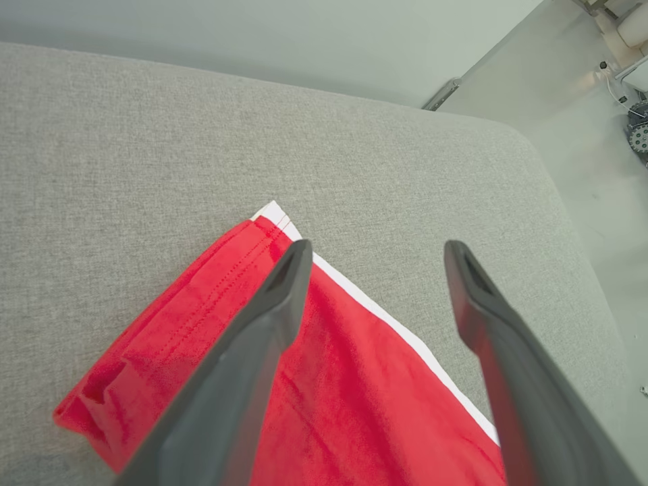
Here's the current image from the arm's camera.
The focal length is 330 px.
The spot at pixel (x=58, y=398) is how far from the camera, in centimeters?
Somewhere near 15.3 cm.
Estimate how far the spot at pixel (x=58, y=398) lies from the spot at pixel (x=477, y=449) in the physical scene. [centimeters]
About 22.1 cm, straight-line.
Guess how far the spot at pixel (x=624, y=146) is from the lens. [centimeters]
Approximately 193.7 cm.
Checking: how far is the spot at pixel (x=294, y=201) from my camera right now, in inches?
That's 9.5 in.
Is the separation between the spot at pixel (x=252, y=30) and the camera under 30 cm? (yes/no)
No
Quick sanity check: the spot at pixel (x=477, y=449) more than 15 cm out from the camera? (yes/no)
Yes
